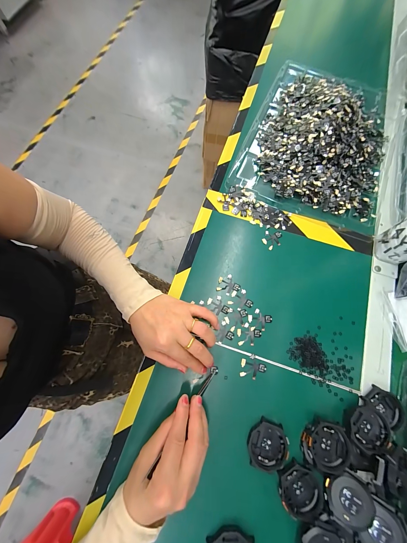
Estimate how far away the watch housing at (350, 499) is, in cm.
24.1
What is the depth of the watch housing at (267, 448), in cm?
26.2
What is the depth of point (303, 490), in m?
0.24
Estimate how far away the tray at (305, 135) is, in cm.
39.4
